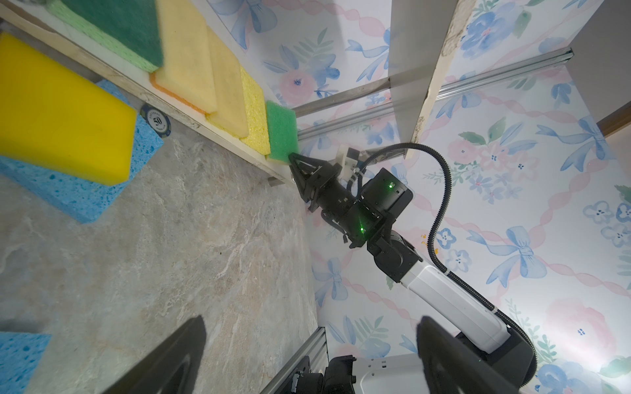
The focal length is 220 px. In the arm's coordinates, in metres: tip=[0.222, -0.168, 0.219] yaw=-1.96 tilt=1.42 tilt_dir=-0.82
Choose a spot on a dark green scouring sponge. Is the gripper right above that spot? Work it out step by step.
Dark green scouring sponge: at (119, 23)
Where the gripper would land: (15, 353)
Offset right in the picture: about -0.093 m, ignoring height (the point only appears right of the landing spot because of the viewpoint)
Offset up in the picture: about 0.193 m
Picture right, in the arm's axes = (cos(yaw), sin(yaw)) = (cos(-1.96), sin(-1.96)) = (-0.379, -0.925)
Picture up, in the arm's axes = (-sin(yaw), cos(yaw)) = (0.925, -0.379)
Move = offset right * picture right + offset up * picture up = -0.093 * (-0.379, -0.925) + 0.193 * (0.925, -0.379) = (0.214, 0.013) m
Goal = tip + move = (0.222, -0.168) + (0.214, 0.013) = (0.436, -0.155) m
Distance to move = sqrt(0.214^2 + 0.013^2) = 0.214 m
Lined up (within 0.02 m)? 0.214 >= 0.02, so no
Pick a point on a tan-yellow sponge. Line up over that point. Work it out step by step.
Tan-yellow sponge: at (257, 140)
Where the gripper would land: (15, 353)
Offset right in the picture: about 0.099 m
Offset up in the picture: about 0.291 m
Picture right, in the arm's axes = (cos(yaw), sin(yaw)) = (cos(-1.96), sin(-1.96)) = (-0.379, -0.925)
Picture up, in the arm's axes = (-sin(yaw), cos(yaw)) = (0.925, -0.379)
Move = offset right * picture right + offset up * picture up = 0.099 * (-0.379, -0.925) + 0.291 * (0.925, -0.379) = (0.232, -0.202) m
Goal = tip + move = (0.222, -0.168) + (0.232, -0.202) = (0.454, -0.370) m
Distance to move = sqrt(0.232^2 + (-0.202)^2) = 0.308 m
Lined up before the move (within 0.02 m)? 0.308 >= 0.02, so no
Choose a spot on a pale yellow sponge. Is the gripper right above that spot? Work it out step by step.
Pale yellow sponge: at (226, 118)
Where the gripper would land: (15, 353)
Offset right in the picture: about 0.023 m
Offset up in the picture: about 0.241 m
Picture right, in the arm's axes = (cos(yaw), sin(yaw)) = (cos(-1.96), sin(-1.96)) = (-0.379, -0.925)
Picture up, in the arm's axes = (-sin(yaw), cos(yaw)) = (0.925, -0.379)
Move = offset right * picture right + offset up * picture up = 0.023 * (-0.379, -0.925) + 0.241 * (0.925, -0.379) = (0.214, -0.113) m
Goal = tip + move = (0.222, -0.168) + (0.214, -0.113) = (0.436, -0.281) m
Distance to move = sqrt(0.214^2 + (-0.113)^2) = 0.242 m
Lined up (within 0.02 m)? 0.242 >= 0.02, so no
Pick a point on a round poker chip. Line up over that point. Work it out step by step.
Round poker chip: at (158, 120)
Where the gripper would land: (15, 353)
Offset right in the picture: about -0.006 m, ignoring height (the point only appears right of the landing spot because of the viewpoint)
Offset up in the picture: about 0.238 m
Picture right, in the arm's axes = (cos(yaw), sin(yaw)) = (cos(-1.96), sin(-1.96)) = (-0.379, -0.925)
Picture up, in the arm's axes = (-sin(yaw), cos(yaw)) = (0.925, -0.379)
Move = offset right * picture right + offset up * picture up = -0.006 * (-0.379, -0.925) + 0.238 * (0.925, -0.379) = (0.222, -0.085) m
Goal = tip + move = (0.222, -0.168) + (0.222, -0.085) = (0.444, -0.253) m
Distance to move = sqrt(0.222^2 + (-0.085)^2) = 0.238 m
Lined up before the move (within 0.02 m)? 0.238 >= 0.02, so no
